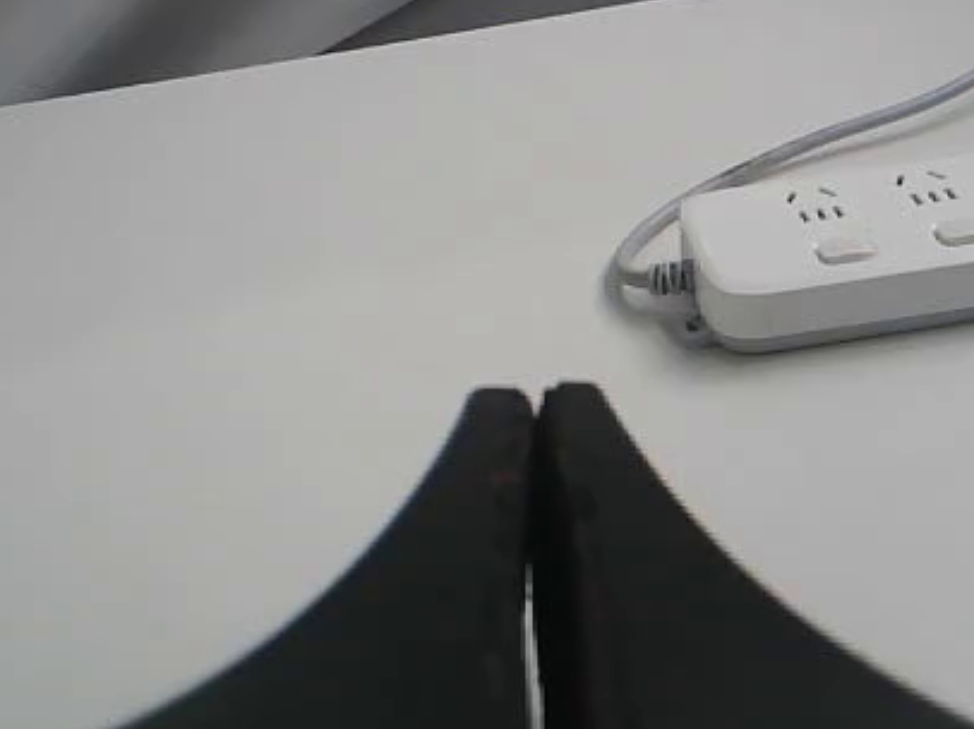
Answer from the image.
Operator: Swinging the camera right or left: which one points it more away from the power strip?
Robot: Left.
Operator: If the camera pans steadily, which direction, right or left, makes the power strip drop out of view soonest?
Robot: Left.
